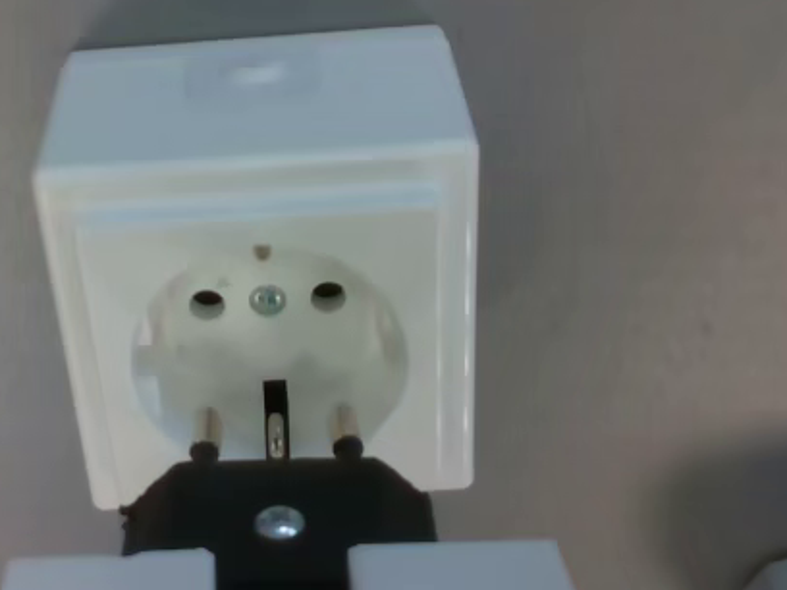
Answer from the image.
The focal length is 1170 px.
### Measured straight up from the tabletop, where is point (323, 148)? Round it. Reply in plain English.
It's 5 cm up.

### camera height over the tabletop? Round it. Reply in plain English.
The camera is at 19 cm.

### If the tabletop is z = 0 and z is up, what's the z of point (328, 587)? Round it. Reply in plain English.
It's 11 cm up.

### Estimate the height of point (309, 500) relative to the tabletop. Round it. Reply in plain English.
It's 10 cm up.

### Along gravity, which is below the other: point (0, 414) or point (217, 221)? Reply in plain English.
It's point (0, 414).

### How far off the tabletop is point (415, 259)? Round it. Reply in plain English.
Its height is 5 cm.

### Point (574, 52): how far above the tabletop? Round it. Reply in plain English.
Its height is 0 cm.

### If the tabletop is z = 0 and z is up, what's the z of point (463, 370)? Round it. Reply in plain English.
It's 5 cm up.

